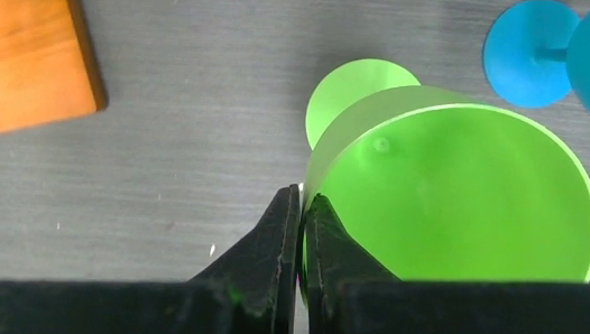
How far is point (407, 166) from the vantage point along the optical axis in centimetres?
18.0

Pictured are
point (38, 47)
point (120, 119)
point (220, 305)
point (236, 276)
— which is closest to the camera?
point (220, 305)

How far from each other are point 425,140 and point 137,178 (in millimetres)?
236

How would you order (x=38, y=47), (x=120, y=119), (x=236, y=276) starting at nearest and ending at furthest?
(x=236, y=276) < (x=38, y=47) < (x=120, y=119)

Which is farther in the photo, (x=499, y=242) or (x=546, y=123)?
(x=546, y=123)

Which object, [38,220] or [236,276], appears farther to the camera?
[38,220]

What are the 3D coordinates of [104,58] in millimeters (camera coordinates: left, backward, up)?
(128, -328, 73)

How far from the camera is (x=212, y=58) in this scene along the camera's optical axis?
328mm

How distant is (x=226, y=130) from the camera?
1.115 feet

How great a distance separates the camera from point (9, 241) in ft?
1.172

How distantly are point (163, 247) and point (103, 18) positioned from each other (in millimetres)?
165

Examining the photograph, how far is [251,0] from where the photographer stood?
32.0 cm

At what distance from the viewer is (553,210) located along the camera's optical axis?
0.132 m

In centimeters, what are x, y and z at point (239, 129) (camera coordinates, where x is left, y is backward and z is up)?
(3.8, -34.0, 2.6)

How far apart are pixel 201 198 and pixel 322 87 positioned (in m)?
0.119

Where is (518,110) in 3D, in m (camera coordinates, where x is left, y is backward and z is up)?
(-0.160, -0.340, 0.041)

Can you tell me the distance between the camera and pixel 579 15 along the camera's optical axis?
0.323 meters

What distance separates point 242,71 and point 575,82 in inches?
7.94

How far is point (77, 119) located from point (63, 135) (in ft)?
0.051

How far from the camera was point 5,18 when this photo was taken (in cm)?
30.2

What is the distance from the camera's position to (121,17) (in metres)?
0.322

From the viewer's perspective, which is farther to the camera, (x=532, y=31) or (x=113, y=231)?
(x=113, y=231)

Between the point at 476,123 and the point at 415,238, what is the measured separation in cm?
4.5
